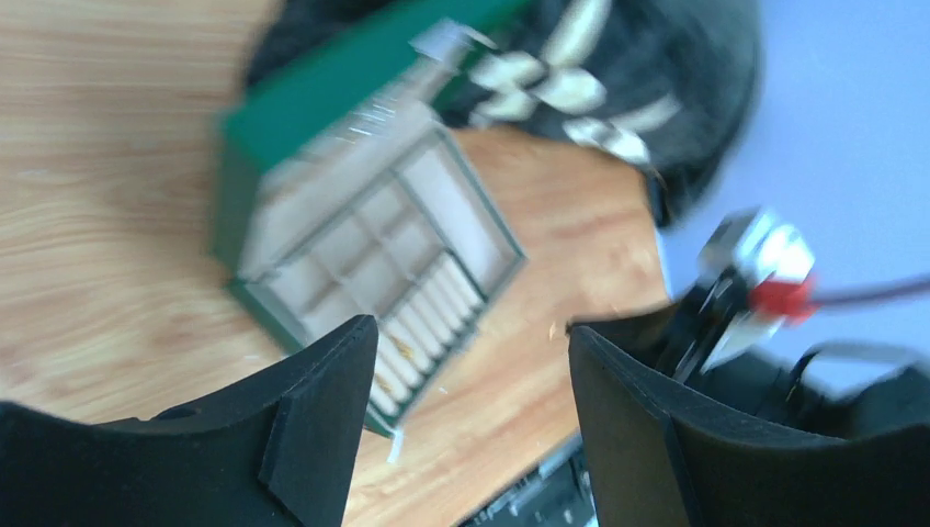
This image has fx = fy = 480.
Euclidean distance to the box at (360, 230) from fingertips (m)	0.261
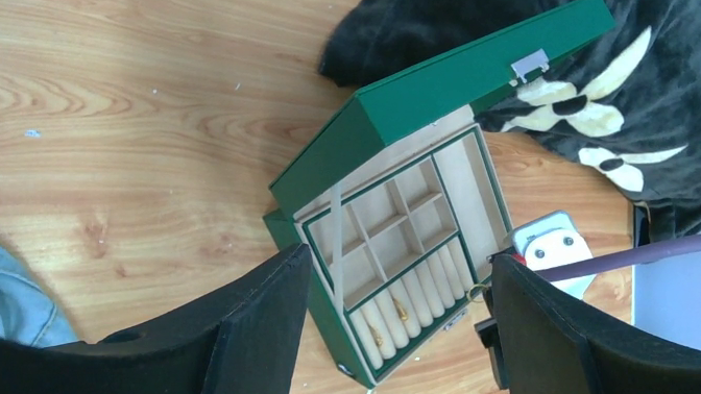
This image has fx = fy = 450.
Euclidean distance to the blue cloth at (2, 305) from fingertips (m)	0.282
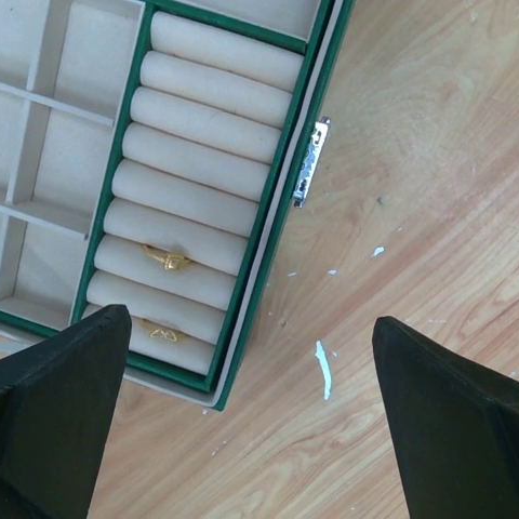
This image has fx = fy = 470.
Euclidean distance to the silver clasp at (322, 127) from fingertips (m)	0.085
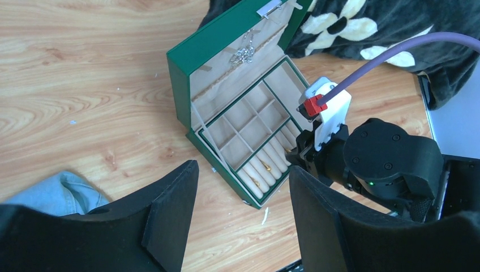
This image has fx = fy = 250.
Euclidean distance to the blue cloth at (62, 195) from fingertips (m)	0.305
